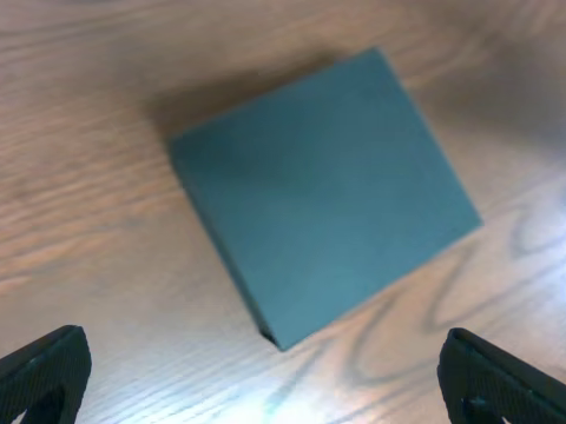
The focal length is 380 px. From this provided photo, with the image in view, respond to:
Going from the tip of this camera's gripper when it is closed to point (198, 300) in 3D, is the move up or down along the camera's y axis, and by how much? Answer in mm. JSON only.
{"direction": "down", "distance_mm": 48}

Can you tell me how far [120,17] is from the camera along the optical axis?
0.38 metres

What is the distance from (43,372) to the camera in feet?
0.24

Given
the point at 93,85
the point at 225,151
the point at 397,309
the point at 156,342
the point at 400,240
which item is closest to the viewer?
the point at 225,151

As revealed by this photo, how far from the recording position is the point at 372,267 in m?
0.30

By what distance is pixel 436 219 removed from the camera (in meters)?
0.33

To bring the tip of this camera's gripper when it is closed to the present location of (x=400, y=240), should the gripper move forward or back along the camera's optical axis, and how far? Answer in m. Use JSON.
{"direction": "forward", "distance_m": 0.219}

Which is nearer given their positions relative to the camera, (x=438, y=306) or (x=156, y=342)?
(x=156, y=342)

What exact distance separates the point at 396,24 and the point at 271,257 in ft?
1.11

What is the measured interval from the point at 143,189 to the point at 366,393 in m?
0.29

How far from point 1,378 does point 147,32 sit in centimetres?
39.3

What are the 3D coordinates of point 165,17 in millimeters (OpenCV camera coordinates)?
(-122, -203, 390)

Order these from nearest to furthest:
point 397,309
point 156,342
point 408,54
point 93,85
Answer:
point 156,342 → point 93,85 → point 397,309 → point 408,54

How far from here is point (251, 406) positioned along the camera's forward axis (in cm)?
34.6

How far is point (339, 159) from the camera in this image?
0.31 meters

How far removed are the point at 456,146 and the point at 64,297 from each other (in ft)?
1.43

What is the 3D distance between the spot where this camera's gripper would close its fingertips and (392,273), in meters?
0.23

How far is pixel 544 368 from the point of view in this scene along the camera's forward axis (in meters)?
0.43

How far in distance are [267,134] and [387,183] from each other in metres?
0.11

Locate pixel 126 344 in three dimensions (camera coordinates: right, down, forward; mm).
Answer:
(-138, 117, 328)

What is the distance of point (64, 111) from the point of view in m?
0.35

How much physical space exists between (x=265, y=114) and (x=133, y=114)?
0.475 ft

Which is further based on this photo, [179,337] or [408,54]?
[408,54]

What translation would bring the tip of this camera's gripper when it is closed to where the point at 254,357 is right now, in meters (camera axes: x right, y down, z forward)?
(-0.021, 0.101, 0.259)

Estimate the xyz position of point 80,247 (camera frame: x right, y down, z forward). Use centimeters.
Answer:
(-18.2, 3.2, 33.2)

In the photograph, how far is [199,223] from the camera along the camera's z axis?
1.188 feet

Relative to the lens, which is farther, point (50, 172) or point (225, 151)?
point (50, 172)
